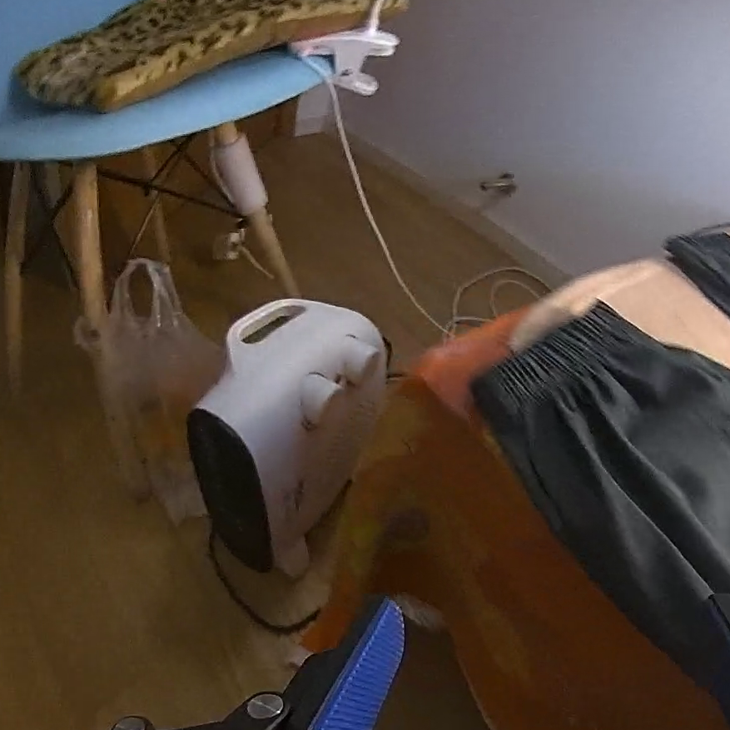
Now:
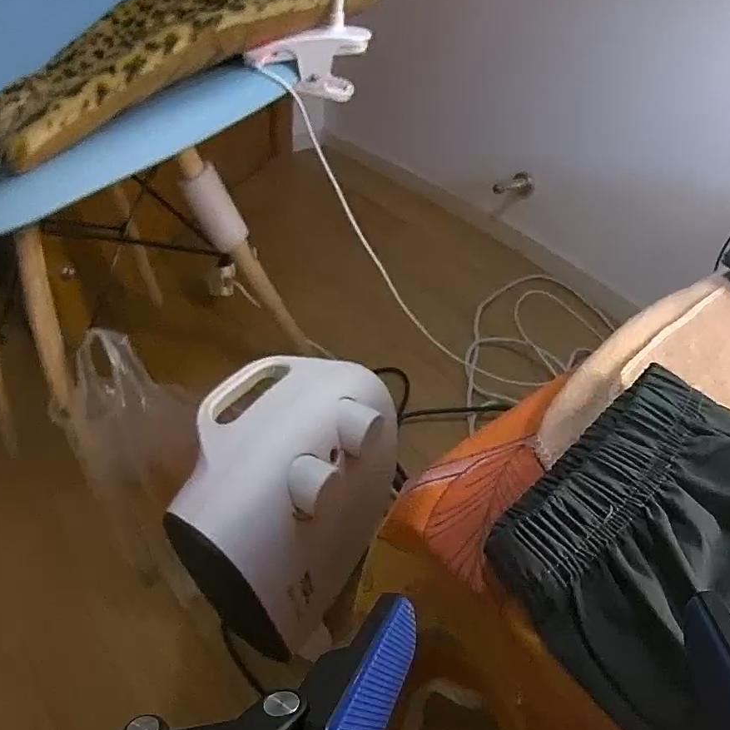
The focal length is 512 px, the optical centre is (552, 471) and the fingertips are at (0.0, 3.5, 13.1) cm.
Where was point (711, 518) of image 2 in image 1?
[627, 392]
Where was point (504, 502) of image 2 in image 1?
[485, 366]
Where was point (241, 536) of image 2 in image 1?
[258, 431]
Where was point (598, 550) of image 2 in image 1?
[546, 394]
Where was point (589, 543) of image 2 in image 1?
[541, 389]
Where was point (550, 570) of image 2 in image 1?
[513, 400]
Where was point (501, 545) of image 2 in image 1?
[482, 383]
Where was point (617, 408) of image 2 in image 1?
[568, 323]
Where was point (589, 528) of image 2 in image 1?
[542, 381]
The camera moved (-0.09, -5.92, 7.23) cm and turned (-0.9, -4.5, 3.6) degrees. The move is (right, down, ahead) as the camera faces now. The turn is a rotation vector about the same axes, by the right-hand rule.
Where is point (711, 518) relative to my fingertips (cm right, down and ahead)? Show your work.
Same point in image 1: (627, 392)
Lens distortion: small
Without the rotation = (627, 392) rotated by (0.9, 4.5, -3.6) degrees = (663, 377)
Disparity in y = 377 − 518 = -141 px
Pixels from centre = 377 − 471 = -94 px
Depth = (focal length × move down − pixels from centre × move ahead) ÷ disparity = (512 × (-5.92) − (-94) × 7.23) ÷ (-141) = (-3031.04 − (-679.62)) ÷ (-141) = -2351.42 ÷ (-141) = 16.7 cm
Right of the camera ≈ 5.4 cm
Down from the camera ≈ 1.6 cm
From the fingertips = (right, down, depth) − fingertips = (5.4, 1.6, 16.7) − (0.0, 3.5, 13.1) = (5.4, -1.9, 3.6) cm
Is that point where the fingertips would close? no
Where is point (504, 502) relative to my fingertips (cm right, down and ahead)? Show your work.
Same point in image 1: (485, 366)
Lens distortion: small
Without the rotation = (485, 366) rotated by (0.9, 4.5, -3.6) degrees = (519, 362)
Disparity in y = 362 − 502 = -140 px
Pixels from centre = 362 − 471 = -109 px
Depth = (focal length × move down − pixels from centre × move ahead) ÷ disparity = (512 × (-5.92) − (-109) × 7.23) ÷ (-140) = (-3031.04 − (-788.07)) ÷ (-140) = -2242.97 ÷ (-140) = 16.0 cm
Right of the camera = (x − centre x) × depth ÷ focal length = (504 − 552) × 16.0 ÷ 512 = -1.5 cm
Down from the camera = (y − centre y) × depth ÷ focal length = (502 − 471) × 16.0 ÷ 512 = 1.0 cm
From the fingertips = (right, down, depth) − fingertips = (-1.5, 1.0, 16.0) − (0.0, 3.5, 13.1) = (-1.5, -2.5, 2.9) cm
Is that point where the fingertips would close? no
